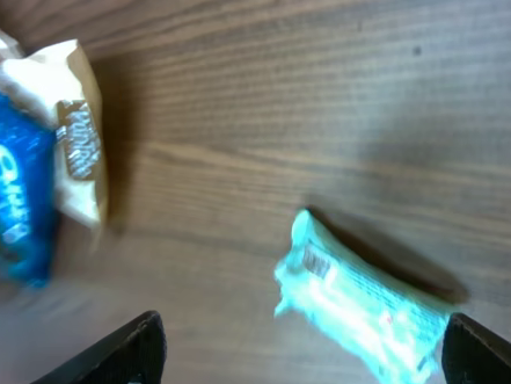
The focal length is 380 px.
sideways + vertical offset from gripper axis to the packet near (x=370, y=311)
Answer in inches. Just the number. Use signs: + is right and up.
1.7, -3.6
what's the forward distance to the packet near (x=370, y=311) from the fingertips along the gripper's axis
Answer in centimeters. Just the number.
11.4
